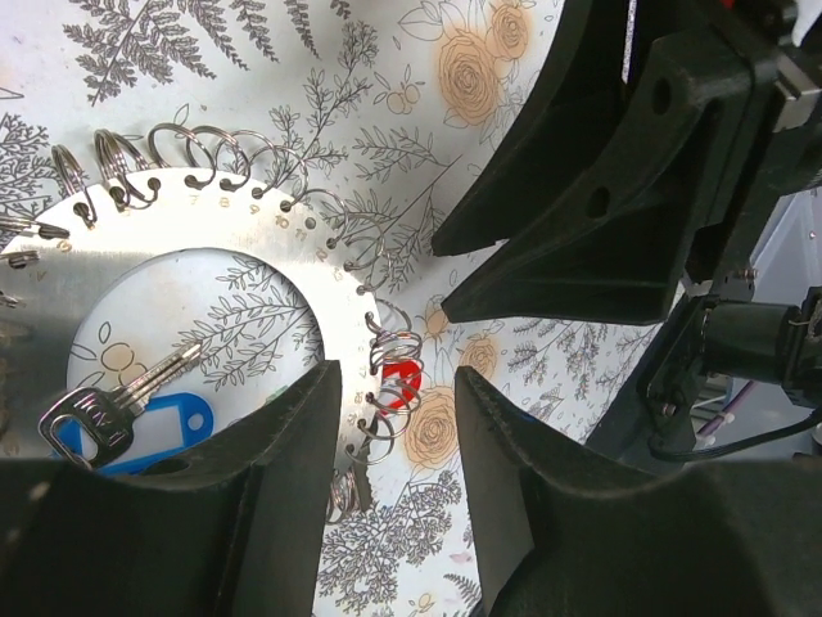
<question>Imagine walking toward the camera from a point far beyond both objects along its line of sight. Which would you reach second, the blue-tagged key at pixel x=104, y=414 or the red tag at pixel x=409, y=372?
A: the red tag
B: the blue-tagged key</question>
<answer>B</answer>
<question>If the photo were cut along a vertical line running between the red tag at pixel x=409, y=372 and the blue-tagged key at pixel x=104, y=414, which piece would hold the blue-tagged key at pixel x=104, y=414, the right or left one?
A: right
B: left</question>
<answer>B</answer>
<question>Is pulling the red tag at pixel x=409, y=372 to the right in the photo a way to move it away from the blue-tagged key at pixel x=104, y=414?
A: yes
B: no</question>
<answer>A</answer>
